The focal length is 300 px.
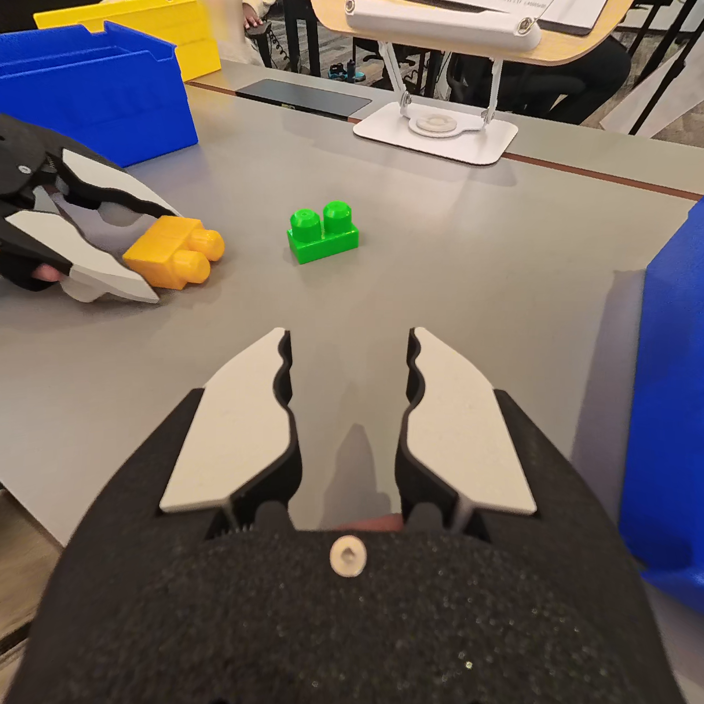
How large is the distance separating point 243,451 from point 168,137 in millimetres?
516

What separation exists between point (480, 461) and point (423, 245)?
0.899 feet

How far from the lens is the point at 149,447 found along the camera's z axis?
72mm

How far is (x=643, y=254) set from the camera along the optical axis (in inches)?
11.59

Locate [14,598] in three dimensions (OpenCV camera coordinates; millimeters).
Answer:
(-204, 149, 178)

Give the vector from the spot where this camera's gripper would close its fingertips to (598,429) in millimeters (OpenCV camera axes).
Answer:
(162, 60, 49)

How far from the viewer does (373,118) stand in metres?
0.487

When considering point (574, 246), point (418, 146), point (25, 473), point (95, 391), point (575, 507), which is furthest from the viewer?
point (418, 146)

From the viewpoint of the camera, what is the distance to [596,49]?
1180mm

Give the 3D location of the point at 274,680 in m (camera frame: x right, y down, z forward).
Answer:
(-0.010, 0.042, 0.037)

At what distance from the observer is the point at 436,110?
0.505 m

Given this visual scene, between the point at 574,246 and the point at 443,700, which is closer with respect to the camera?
the point at 443,700

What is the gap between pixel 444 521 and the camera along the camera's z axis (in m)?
0.068

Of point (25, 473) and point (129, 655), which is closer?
point (129, 655)

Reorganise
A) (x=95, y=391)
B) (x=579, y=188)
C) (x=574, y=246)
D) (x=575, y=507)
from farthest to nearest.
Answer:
(x=579, y=188)
(x=574, y=246)
(x=95, y=391)
(x=575, y=507)

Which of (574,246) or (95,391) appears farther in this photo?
(574,246)

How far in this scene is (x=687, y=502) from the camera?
0.124 metres

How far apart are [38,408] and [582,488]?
0.971 ft

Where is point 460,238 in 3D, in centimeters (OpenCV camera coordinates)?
(11.4, -12.0, 31.1)

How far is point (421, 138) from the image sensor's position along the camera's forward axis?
443mm

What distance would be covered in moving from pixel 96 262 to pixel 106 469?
14.7cm

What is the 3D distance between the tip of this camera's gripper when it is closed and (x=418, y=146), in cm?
41.5

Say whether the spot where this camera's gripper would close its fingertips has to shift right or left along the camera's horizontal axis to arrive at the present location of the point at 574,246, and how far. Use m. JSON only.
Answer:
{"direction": "right", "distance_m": 0.227}

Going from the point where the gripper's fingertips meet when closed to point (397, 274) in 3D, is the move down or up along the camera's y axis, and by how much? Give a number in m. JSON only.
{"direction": "up", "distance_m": 0.064}

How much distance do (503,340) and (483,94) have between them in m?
1.613

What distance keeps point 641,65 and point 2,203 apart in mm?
5121

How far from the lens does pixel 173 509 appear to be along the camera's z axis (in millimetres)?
60
